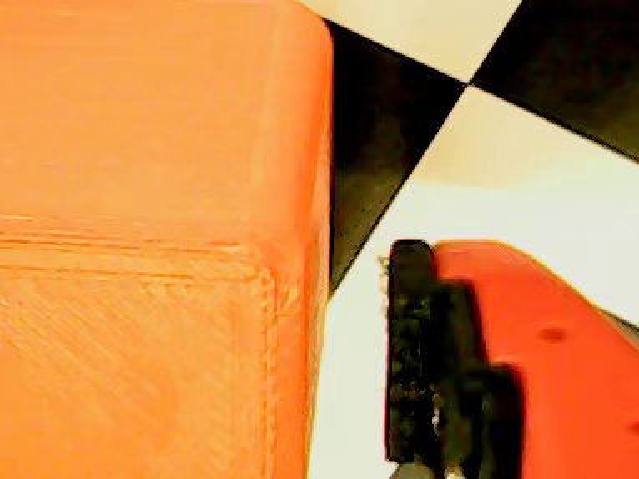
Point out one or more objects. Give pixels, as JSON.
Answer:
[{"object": "orange cube", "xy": [89, 276]}]

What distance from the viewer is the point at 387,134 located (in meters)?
0.06

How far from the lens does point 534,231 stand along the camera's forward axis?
0.195 ft

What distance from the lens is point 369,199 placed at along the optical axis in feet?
0.20

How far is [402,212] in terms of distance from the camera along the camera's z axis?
0.196 feet

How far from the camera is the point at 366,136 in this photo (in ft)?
0.19
